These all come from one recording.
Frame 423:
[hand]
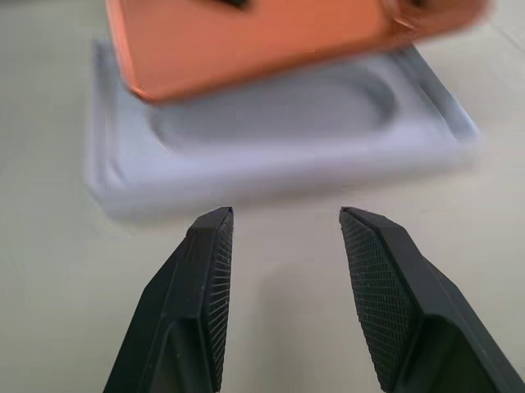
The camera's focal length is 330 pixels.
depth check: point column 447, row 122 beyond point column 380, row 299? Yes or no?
Yes.
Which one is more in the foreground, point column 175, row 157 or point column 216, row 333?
Point column 216, row 333.
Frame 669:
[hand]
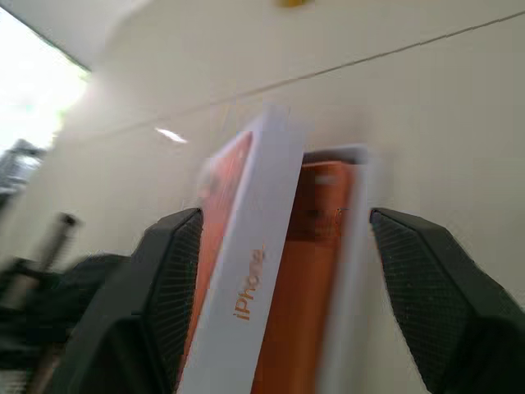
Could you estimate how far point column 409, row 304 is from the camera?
Roughly 7.7cm.
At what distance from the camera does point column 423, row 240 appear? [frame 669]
Roughly 7.3cm.
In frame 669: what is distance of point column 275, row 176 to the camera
Roughly 15.2cm.
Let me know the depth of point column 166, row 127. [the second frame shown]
Roughly 39.0cm.
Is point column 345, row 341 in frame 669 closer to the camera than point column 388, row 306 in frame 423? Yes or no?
No.
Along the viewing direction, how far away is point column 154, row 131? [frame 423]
Roughly 16.7cm.
